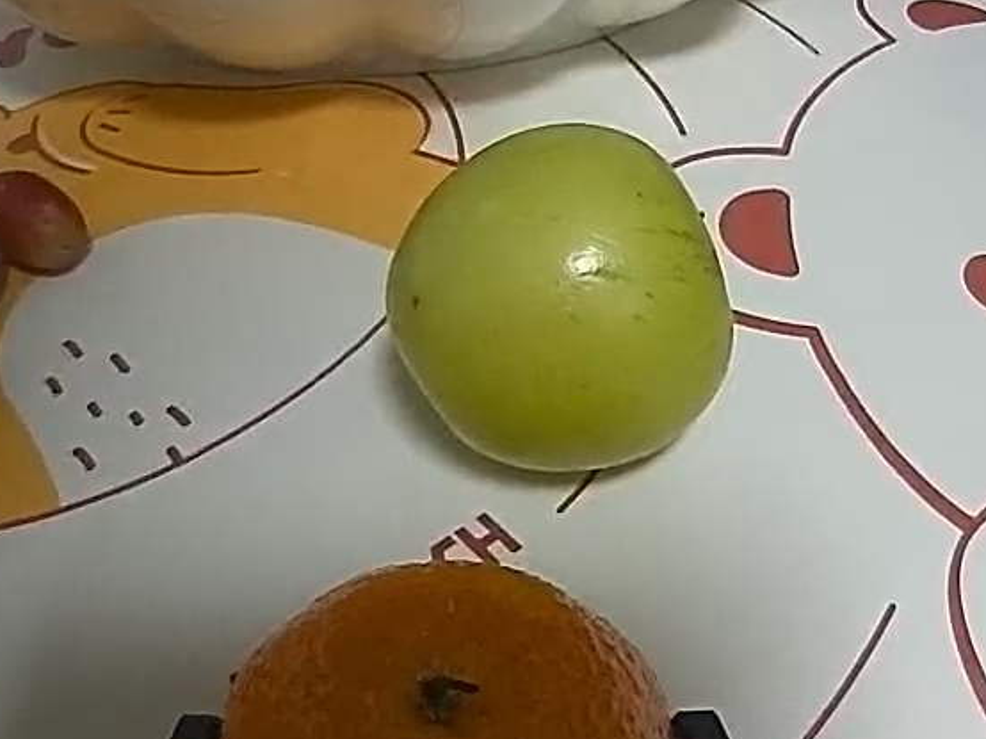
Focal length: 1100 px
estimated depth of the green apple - 5 inches
